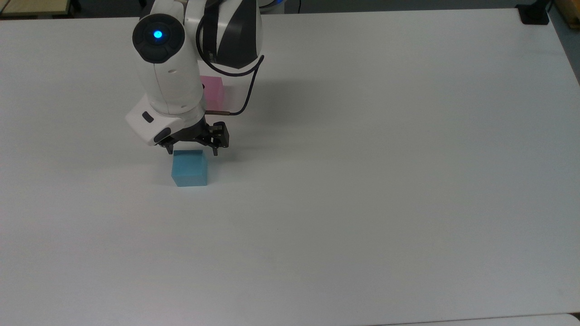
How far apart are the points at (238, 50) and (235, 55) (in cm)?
1.2
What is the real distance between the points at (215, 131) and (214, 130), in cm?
0.4
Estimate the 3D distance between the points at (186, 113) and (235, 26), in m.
0.156
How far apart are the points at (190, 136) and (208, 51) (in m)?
0.167
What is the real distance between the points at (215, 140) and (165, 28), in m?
0.303
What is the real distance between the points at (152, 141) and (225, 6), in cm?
23.6
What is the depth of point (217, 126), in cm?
76.1
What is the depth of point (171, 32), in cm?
53.4
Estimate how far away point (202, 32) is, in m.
0.595
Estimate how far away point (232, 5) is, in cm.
60.1
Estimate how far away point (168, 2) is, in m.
0.591
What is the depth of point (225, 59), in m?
0.625
